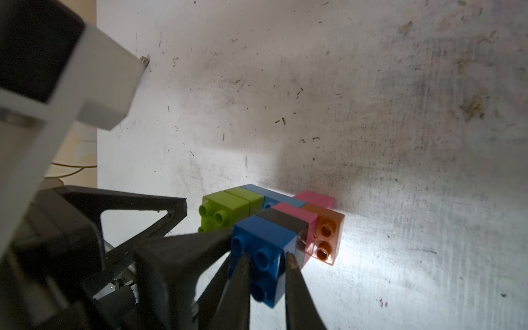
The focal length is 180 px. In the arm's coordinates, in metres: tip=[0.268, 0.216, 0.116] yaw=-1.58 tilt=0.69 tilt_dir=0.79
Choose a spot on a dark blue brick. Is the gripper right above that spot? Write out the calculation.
Dark blue brick: pixel (265, 237)
Going straight down, the gripper lands at: (269, 266)
Error right in the image ≈ -0.002 m
Error up in the image ≈ 0.014 m
Image right, in the arm's axes = (cos(yaw), sin(yaw)) = (cos(-1.58), sin(-1.58)) = (-0.009, -1.000)
Image up, in the arm's axes = (-sin(yaw), cos(yaw)) = (1.000, -0.009)
Move = error right * image right + error up * image up = -0.002 * (-0.009, -1.000) + 0.014 * (1.000, -0.009) = (0.014, 0.002) m
Target = tip + move = (0.268, 0.216) + (0.014, 0.002) = (0.282, 0.218) m
Distance to move = sqrt(0.014^2 + 0.002^2) = 0.014 m
Lined up (within 0.02 m)? 0.014 < 0.02, so yes
